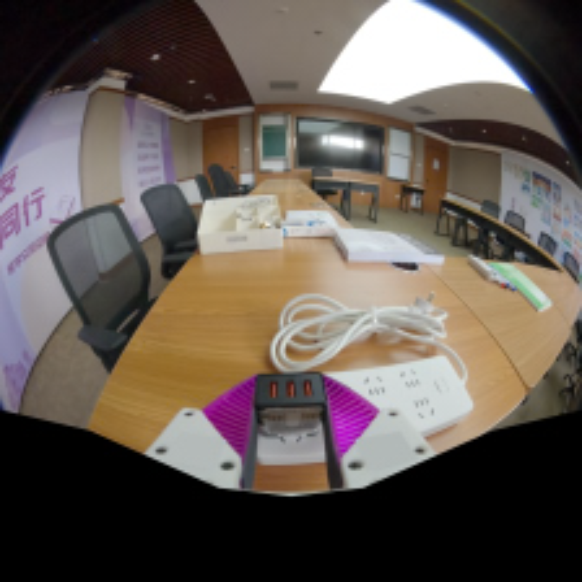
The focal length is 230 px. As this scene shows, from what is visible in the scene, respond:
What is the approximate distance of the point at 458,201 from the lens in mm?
4908

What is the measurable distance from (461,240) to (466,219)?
768 millimetres

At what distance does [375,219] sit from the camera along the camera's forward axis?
12.931 feet

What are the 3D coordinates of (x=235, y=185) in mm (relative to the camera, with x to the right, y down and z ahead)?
(-786, -1460, 2882)

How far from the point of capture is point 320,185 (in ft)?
11.829

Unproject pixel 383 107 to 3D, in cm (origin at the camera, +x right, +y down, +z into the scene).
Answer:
(213.4, -423.7, 360.8)

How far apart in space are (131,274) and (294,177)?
16.429 feet

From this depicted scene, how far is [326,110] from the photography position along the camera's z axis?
4.122m

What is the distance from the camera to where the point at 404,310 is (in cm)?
27.5

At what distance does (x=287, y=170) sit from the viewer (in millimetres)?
4920

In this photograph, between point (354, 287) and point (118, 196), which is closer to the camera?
point (354, 287)

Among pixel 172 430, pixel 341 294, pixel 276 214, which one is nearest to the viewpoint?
pixel 172 430

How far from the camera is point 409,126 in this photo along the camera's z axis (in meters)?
4.253

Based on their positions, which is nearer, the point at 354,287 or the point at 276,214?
the point at 354,287

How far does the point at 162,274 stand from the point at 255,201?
91.8cm

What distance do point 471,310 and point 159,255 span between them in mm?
3120

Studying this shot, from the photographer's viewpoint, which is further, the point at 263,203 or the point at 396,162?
the point at 396,162

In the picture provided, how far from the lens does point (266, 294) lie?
391 mm

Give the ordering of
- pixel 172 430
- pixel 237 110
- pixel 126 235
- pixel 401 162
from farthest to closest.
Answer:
pixel 401 162 → pixel 237 110 → pixel 126 235 → pixel 172 430

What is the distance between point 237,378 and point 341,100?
18.317 feet

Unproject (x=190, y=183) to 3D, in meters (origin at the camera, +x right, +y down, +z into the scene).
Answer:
(-2.324, -2.477, 4.479)

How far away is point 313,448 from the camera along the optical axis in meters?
0.146

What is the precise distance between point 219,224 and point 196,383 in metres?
0.468
